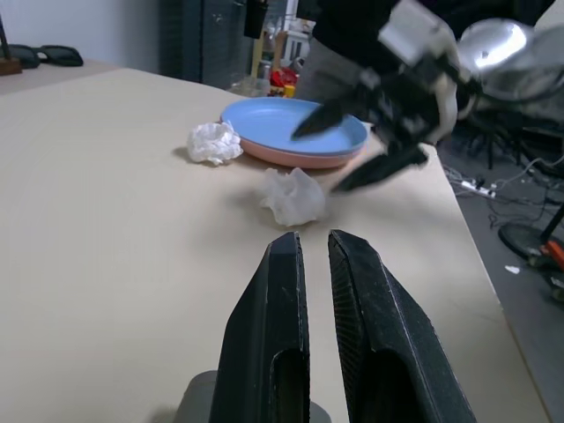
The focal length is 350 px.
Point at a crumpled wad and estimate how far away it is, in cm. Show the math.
Pixel: (294, 195)
Edges: (291, 170), (293, 226)
Size in pixels = √((293 - 291)² + (226 - 170)²) = 56 px
Real size ≈ 5.0 cm
Distance = focal length × real size / size in pixels = 350 × 5.0 / 56 = 31.2 cm
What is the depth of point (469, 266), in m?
0.301
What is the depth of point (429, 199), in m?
0.394
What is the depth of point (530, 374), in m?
0.213
